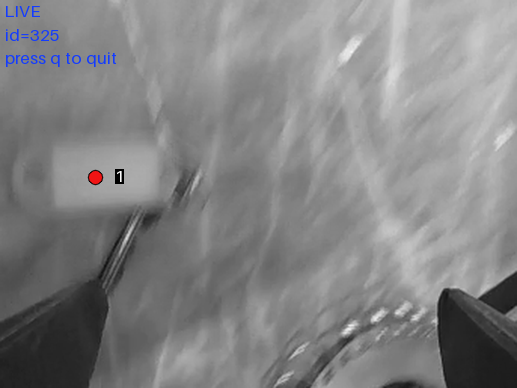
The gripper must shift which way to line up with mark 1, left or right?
left
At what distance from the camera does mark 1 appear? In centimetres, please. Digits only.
17.6
